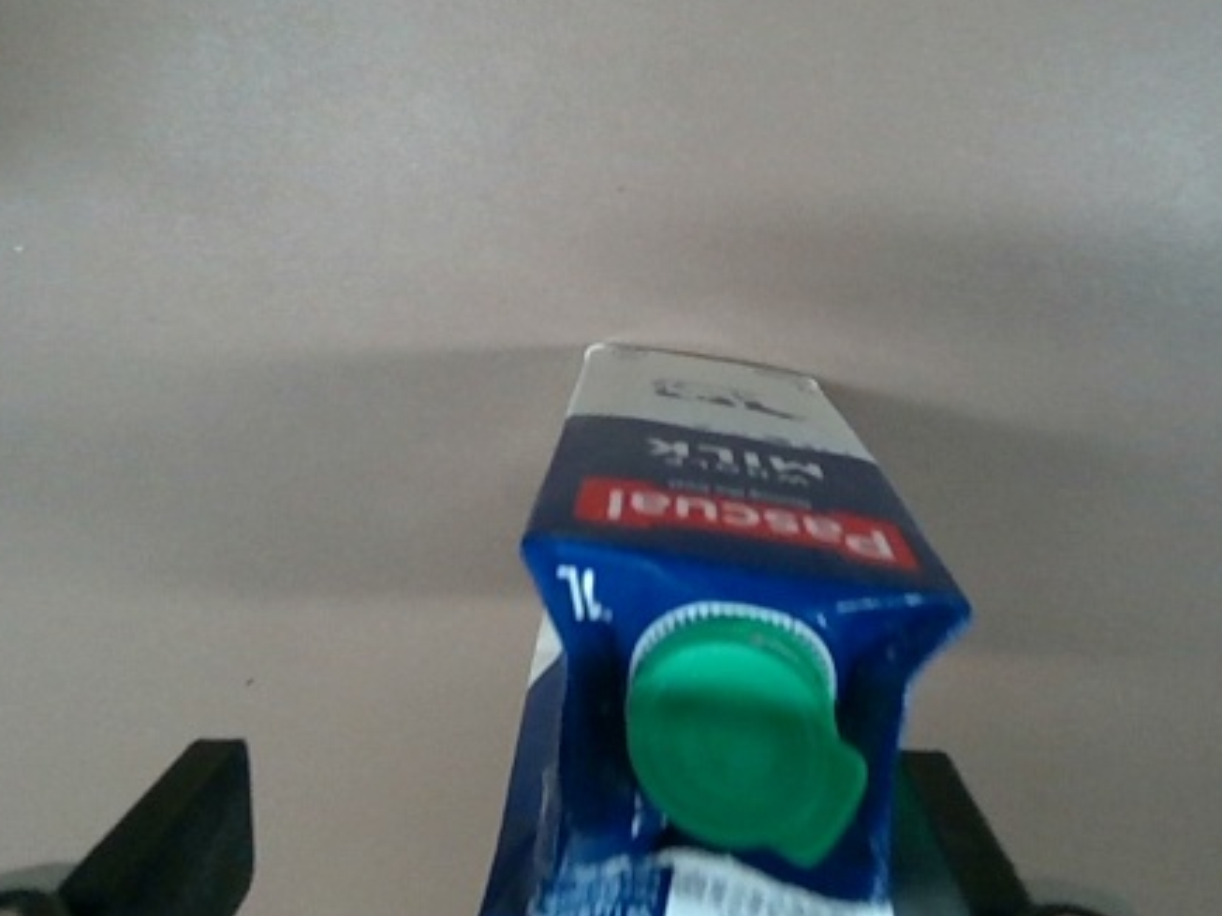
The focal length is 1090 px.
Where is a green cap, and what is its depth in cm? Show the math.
Location: (740, 757)
Endpoints: (723, 845), (771, 612)
Size in the image = √((771 - 723)² + (845 - 612)²) = 238 px
Real size ≈ 3.5 cm
Depth = focal length · real size / size in the image = 1090 · 3.5 / 238 = 16.0 cm
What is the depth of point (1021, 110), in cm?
33.5
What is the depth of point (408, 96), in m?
0.34
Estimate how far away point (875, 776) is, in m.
0.16
